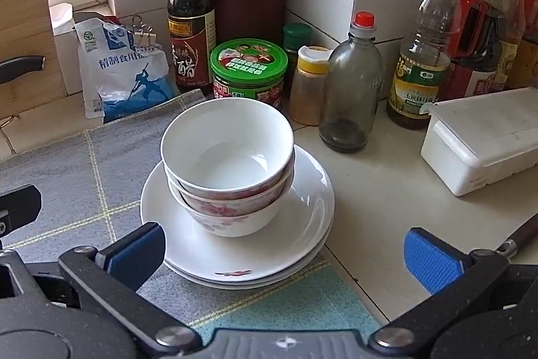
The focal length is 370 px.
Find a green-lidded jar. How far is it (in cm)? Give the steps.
Location: (249, 70)
Edge pixels: (210, 63), (283, 77)
Span in the image = sqrt((283 - 210)^2 + (77 - 63)^2) = 74 px
True span: about 9.7 cm
Depth = focal length * true span / span in the image = 370 * 9.7 / 74 = 48.5 cm
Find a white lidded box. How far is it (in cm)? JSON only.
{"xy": [499, 140], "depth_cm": 38.7}
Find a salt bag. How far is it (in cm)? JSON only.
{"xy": [124, 70], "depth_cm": 48.0}
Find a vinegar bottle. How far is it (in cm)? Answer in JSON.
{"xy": [190, 15], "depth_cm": 47.3}
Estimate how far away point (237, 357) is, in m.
0.052
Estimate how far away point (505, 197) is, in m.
0.422
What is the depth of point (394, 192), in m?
0.421
